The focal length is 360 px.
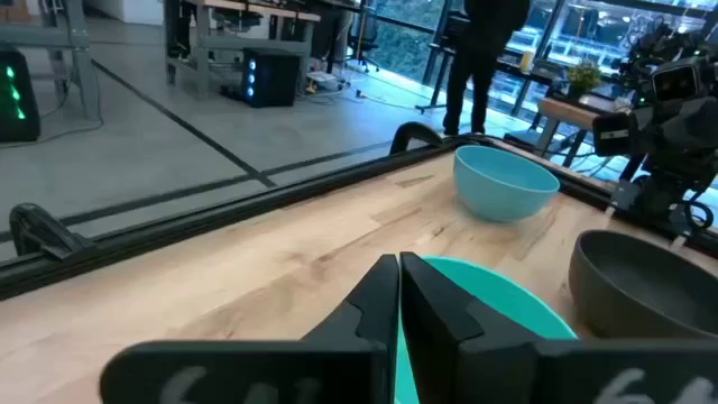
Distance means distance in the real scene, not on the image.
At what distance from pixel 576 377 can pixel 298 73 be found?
400.0 centimetres

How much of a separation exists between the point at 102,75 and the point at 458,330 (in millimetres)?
4187

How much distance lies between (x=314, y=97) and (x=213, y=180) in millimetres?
2245

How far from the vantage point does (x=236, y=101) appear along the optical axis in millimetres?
3438

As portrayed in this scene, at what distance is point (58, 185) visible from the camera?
5.867 ft

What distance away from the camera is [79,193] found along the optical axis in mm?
1768

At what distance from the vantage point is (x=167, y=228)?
34.2cm

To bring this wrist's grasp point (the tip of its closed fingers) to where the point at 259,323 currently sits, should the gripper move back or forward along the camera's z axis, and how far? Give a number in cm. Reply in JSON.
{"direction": "forward", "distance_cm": 17.8}

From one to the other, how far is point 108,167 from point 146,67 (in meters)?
2.254

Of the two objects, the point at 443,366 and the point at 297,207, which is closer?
the point at 443,366

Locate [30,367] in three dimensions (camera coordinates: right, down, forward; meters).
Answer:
(-0.205, 0.100, 0.222)

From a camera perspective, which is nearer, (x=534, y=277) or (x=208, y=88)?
(x=534, y=277)

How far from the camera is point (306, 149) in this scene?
9.129 feet

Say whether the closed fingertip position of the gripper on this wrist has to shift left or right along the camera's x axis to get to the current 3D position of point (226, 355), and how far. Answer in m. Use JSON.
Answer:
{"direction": "left", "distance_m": 0.023}

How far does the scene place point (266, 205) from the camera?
0.426 meters

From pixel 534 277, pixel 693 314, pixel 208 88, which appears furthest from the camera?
pixel 208 88

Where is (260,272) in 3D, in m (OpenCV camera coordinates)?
(-0.095, 0.062, 0.339)

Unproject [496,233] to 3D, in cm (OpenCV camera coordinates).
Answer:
(18.4, 3.9, 49.8)

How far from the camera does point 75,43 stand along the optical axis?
7.586 ft

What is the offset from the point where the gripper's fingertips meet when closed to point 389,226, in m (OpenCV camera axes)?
(0.024, 0.006, 0.348)

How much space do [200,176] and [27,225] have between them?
6.459 ft

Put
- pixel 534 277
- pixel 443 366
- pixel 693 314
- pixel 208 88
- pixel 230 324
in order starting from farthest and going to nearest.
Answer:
pixel 208 88 > pixel 534 277 > pixel 693 314 > pixel 230 324 > pixel 443 366

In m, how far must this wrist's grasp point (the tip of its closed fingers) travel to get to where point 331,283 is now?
0.245

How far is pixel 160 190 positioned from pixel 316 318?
194.6 centimetres

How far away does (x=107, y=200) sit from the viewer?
5.799 feet

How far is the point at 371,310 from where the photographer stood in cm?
6.8

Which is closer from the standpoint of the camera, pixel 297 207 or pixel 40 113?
pixel 297 207
